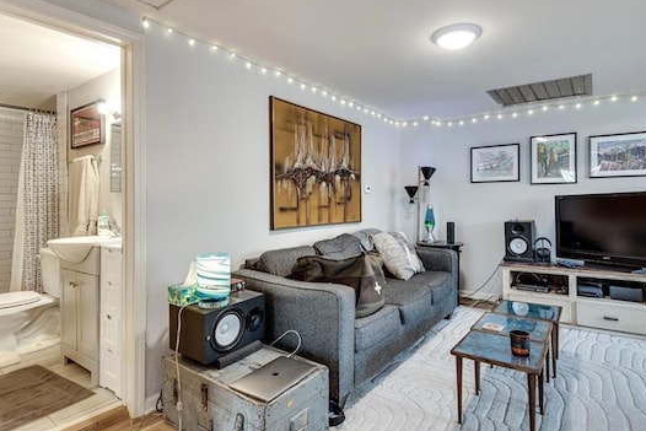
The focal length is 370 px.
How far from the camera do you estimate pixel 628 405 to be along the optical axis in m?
2.12

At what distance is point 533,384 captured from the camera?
1719 millimetres

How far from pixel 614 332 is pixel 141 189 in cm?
400

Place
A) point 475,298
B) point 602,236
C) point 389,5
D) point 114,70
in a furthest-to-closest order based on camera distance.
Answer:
point 475,298 > point 602,236 > point 114,70 > point 389,5

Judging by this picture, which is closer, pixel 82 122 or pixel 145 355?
pixel 145 355

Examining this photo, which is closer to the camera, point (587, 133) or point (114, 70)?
point (114, 70)

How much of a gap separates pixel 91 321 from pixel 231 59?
2.05 meters

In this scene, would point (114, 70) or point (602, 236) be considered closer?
point (114, 70)

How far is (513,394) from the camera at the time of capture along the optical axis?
227cm

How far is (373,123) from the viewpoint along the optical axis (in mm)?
4366

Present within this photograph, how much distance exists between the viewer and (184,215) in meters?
2.39

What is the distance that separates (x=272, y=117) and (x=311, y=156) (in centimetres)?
58

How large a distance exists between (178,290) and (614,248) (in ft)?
12.5

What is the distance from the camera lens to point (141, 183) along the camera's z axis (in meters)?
2.14

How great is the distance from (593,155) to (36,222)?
221 inches

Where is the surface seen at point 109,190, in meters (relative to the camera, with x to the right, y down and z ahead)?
(-1.74, -0.21, 3.08)

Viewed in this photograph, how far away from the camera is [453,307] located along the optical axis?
371cm

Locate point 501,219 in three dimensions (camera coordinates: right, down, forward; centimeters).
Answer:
(212, 4, 431)

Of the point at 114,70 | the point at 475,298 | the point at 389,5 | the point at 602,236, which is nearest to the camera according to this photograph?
the point at 389,5

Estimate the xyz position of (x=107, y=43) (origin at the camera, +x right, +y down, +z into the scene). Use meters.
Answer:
(-1.21, -0.97, 2.08)

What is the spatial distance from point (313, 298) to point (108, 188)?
6.93ft

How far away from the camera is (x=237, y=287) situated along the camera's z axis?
88.8 inches

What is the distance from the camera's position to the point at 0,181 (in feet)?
12.9
